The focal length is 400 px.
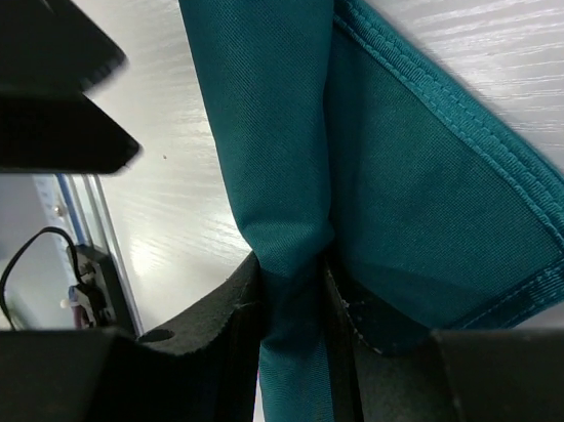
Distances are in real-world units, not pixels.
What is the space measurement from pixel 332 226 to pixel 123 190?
16.7cm

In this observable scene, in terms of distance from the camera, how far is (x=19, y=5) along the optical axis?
6.9cm

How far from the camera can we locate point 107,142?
0.12 meters

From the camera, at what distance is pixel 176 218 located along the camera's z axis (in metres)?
0.22

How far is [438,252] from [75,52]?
3.95 inches

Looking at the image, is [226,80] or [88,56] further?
[226,80]

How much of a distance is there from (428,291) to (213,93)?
0.09 meters

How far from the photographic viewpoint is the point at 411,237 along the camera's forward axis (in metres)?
0.12

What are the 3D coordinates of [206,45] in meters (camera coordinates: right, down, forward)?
(-0.021, -0.046, 0.112)

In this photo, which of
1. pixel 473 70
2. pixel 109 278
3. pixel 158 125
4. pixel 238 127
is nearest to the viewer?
pixel 473 70

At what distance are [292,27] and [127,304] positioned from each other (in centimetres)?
27.2

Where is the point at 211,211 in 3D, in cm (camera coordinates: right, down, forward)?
(-3.3, 0.0, 19.3)

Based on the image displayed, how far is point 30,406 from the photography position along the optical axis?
30 mm

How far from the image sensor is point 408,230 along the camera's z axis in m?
0.12

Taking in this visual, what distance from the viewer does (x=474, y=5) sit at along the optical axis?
8.9cm

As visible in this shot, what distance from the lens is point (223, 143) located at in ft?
0.40

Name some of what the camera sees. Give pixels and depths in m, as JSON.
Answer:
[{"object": "roll", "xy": [279, 114], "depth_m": 0.111}]

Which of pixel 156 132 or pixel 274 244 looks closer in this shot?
pixel 274 244
